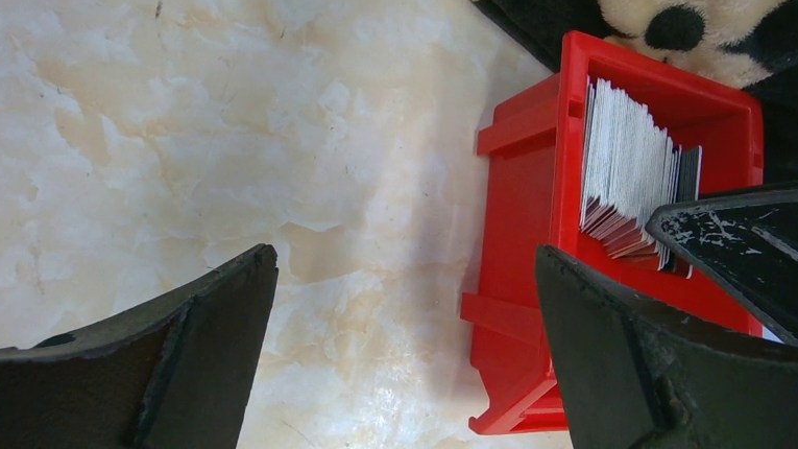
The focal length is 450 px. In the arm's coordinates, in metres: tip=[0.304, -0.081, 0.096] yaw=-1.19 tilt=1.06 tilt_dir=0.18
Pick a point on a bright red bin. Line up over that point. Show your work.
Bright red bin: at (707, 114)
Where the gripper would land: (347, 261)
Gap right in the picture ≈ 0.169 m
Gap up in the picture ≈ 0.075 m
Picture right, in the arm's axes = (cos(yaw), sin(yaw)) = (cos(-1.19), sin(-1.19)) = (0.372, -0.928)
Picture up, in the arm's axes = (-sin(yaw), cos(yaw)) = (0.928, 0.372)
Move = gap right × picture right + gap up × picture up = 0.169 × (0.372, -0.928) + 0.075 × (0.928, 0.372) = (0.132, -0.129) m
Target = tip + move = (0.304, -0.081) + (0.132, -0.129) = (0.436, -0.210) m
Distance to move = √(0.132² + (-0.129)²) = 0.185 m
Lined up to begin with (within 0.02 m)? 0.185 ≥ 0.02, so no
